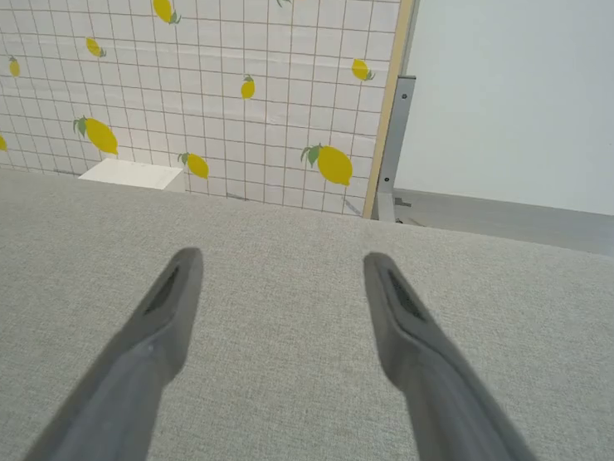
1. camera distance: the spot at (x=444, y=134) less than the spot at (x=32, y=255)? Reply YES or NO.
NO
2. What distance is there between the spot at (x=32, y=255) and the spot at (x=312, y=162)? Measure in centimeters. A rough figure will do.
68 centimetres
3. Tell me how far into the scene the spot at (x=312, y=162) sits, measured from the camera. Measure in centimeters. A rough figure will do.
94 centimetres
